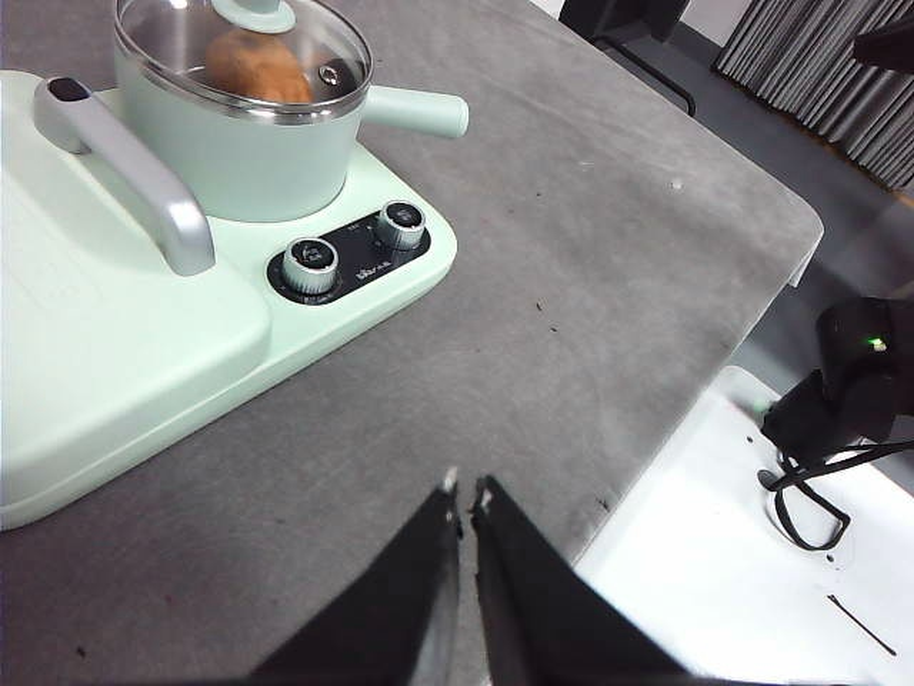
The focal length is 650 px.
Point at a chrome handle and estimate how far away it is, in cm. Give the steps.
Pixel: (74, 120)
Edge pixels: (40, 83), (213, 263)
Apparent span = sqrt((213 - 40)**2 + (263 - 83)**2) = 250 px
True span ~ 13.6 cm
Distance = focal length * true span / apparent span = 650 * 13.6 / 250 = 35.4 cm
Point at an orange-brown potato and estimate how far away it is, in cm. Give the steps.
Pixel: (252, 65)
Edge pixels: (206, 54), (303, 76)
Apparent span = sqrt((303 - 206)**2 + (76 - 54)**2) = 99 px
True span ~ 6.4 cm
Distance = focal length * true span / apparent span = 650 * 6.4 / 99 = 42.0 cm
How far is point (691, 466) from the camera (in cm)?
50.7
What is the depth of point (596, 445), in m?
0.49
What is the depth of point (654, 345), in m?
0.59
